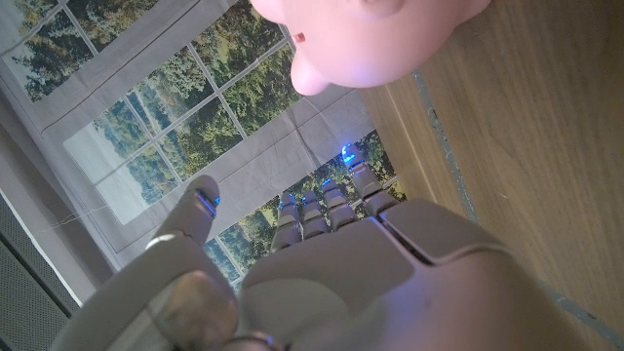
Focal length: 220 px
Operator: What is the depth value of the surface at (221, 219)? Tell me briefly.
Robot: The surface at (221, 219) sits about 557 mm away.
Operator: What is the depth value of the surface at (123, 78)? Tell me briefly.
Robot: The surface at (123, 78) sits about 509 mm away.
Operator: What is the depth value of the surface at (261, 216)? Tell me briefly.
Robot: The surface at (261, 216) sits about 554 mm away.
Operator: What is the depth value of the surface at (398, 137)? Tell me briefly.
Robot: The surface at (398, 137) sits about 401 mm away.
